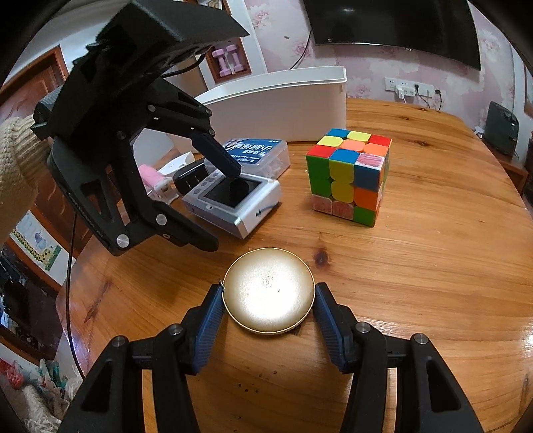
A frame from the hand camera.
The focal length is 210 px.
Compared to 9.9 cm, is the gold round case at (x=269, y=294) wider?
Answer:
No
